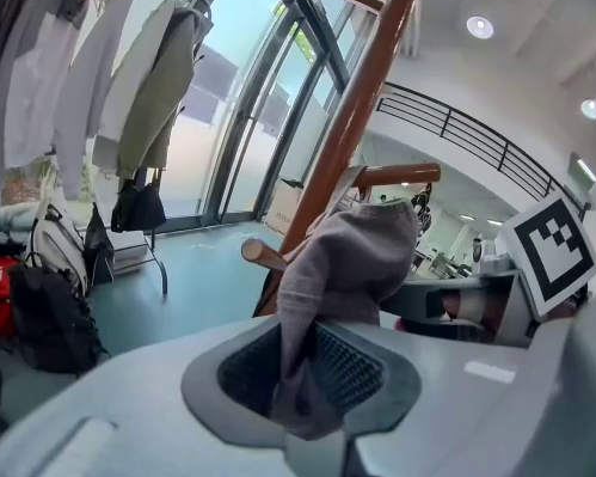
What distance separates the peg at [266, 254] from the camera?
12.0 centimetres
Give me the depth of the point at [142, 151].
44.5 centimetres
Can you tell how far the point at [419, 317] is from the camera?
11.7 centimetres
